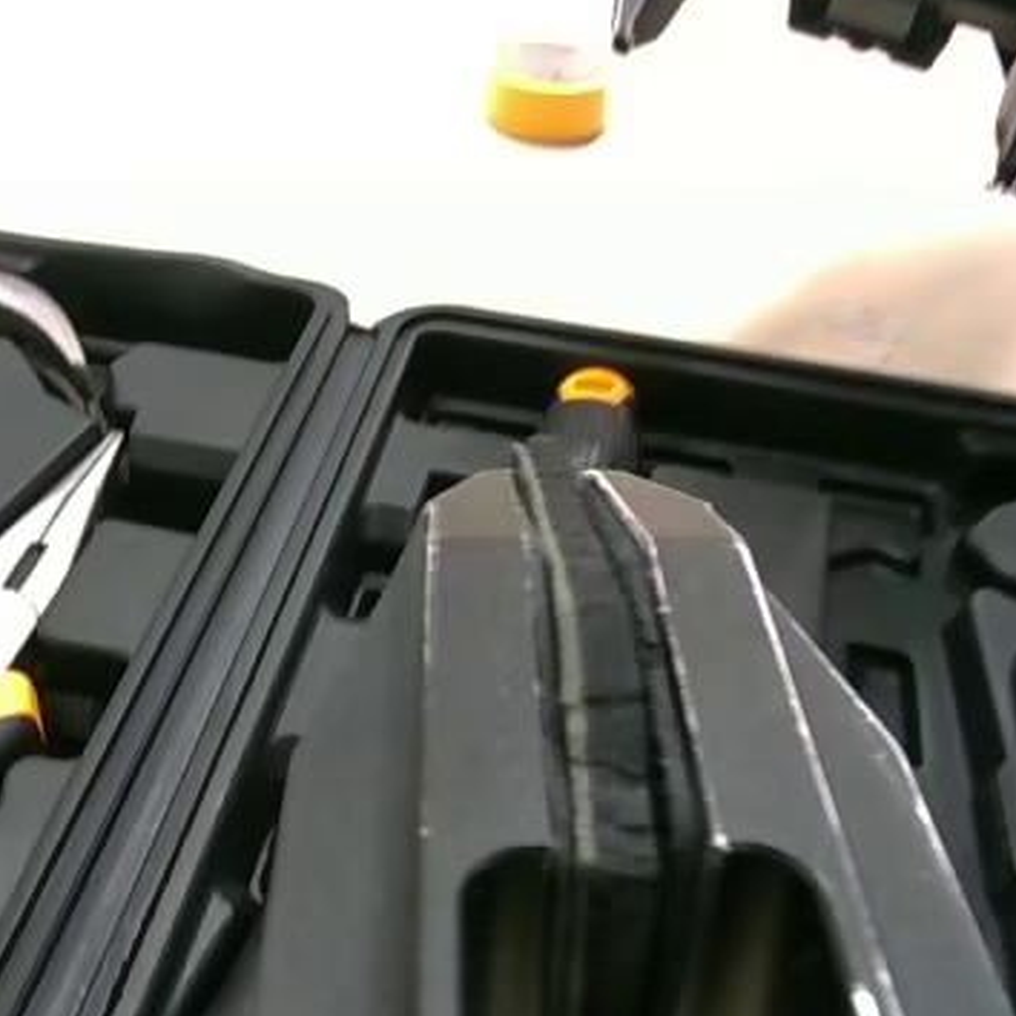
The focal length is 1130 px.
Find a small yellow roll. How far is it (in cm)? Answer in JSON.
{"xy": [546, 99], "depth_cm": 43.2}
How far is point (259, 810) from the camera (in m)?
0.187
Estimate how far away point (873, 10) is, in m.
0.273
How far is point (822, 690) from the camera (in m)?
0.065
